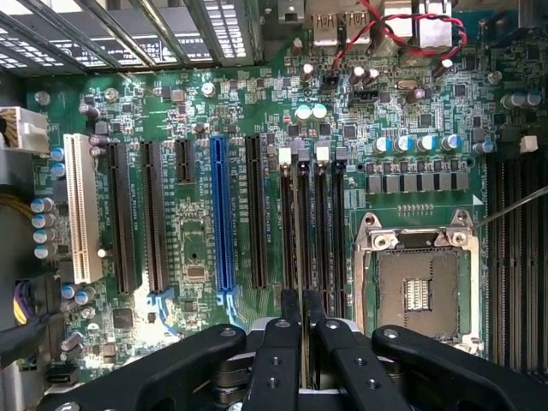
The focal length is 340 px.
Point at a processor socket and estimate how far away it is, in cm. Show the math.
Location: (419, 287)
Endpoints: (353, 285), (479, 281)
Size in the image = √((479 - 353)² + (285 - 281)²) = 126 px
Physical size ≈ 7.8 cm
Depth = focal length · physical size / size in the image = 340 · 7.8 / 126 = 21.0 cm
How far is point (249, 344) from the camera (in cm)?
10.8
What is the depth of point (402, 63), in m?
0.198
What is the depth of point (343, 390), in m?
0.079
